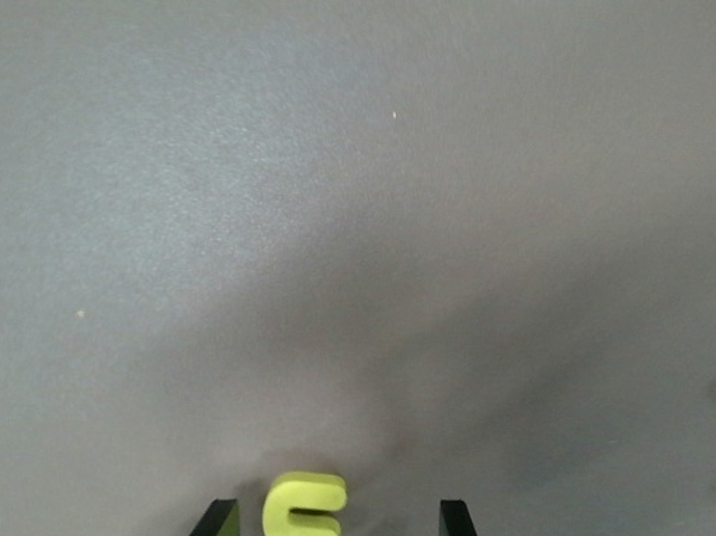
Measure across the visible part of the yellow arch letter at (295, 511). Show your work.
Physical span ≈ 2.3 cm
Edges: (263, 509), (333, 515)
Span in the image = √((333 - 263)² + (515 - 509)²) = 70 px
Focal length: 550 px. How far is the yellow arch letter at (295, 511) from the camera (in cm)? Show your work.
Distance from the camera = focal length · physical span / span in the image = 550 · 2.3 / 70 = 18.1 cm
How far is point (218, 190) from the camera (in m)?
0.156
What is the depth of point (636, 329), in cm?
17.4
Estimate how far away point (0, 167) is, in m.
0.150
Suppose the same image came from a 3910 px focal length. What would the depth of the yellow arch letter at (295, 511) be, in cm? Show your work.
Distance from the camera = focal length · physical span / span in the image = 3910 · 2.3 / 70 = 128.5 cm
